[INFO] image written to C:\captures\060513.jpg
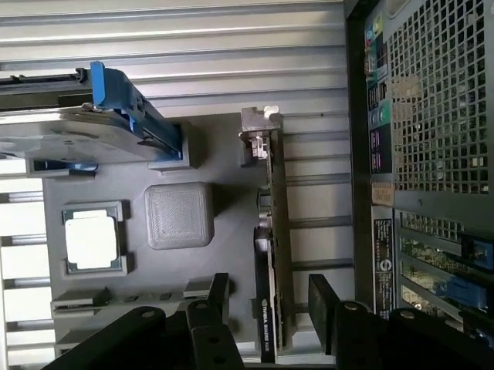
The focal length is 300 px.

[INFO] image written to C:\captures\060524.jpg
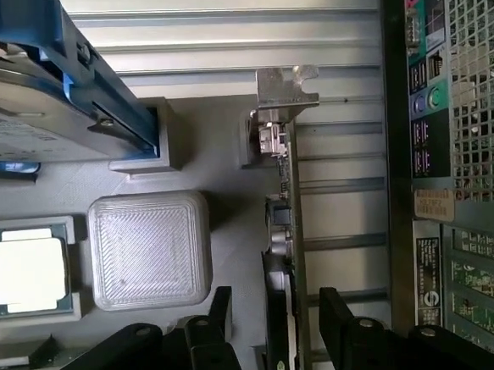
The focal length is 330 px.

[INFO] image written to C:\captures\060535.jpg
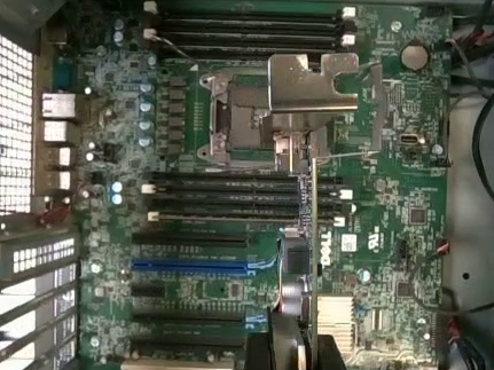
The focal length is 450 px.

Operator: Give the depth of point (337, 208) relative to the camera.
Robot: 13.3 inches
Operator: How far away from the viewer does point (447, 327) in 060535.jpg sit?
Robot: 13.4 inches
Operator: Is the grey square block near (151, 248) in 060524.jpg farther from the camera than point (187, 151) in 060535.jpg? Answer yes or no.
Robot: no
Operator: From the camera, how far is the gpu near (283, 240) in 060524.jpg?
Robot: 5.9 inches
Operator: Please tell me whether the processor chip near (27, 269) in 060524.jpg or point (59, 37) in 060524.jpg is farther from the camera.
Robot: the processor chip near (27, 269) in 060524.jpg
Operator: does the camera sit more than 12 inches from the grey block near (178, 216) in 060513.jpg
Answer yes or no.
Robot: no
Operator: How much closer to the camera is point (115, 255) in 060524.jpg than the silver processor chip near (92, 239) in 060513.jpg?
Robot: 7.0 inches
